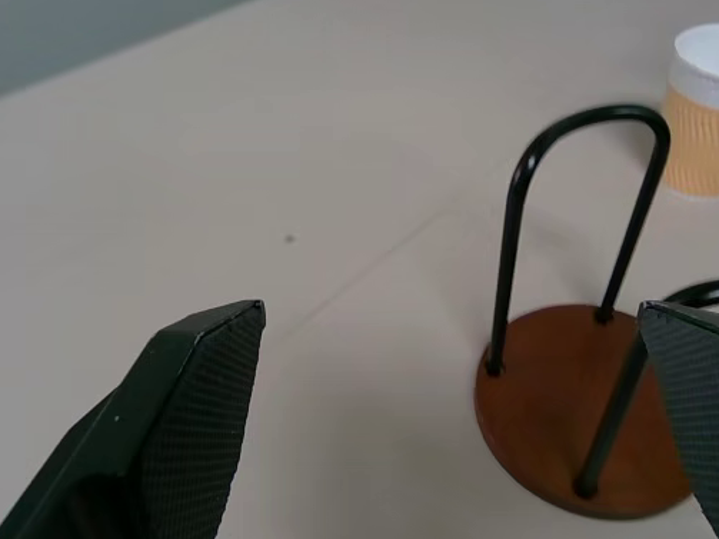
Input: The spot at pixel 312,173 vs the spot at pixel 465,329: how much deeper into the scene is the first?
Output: 110 millimetres.
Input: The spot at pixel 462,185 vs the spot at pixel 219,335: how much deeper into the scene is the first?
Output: 288 millimetres.
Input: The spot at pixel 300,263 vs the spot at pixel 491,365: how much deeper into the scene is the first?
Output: 85 millimetres.
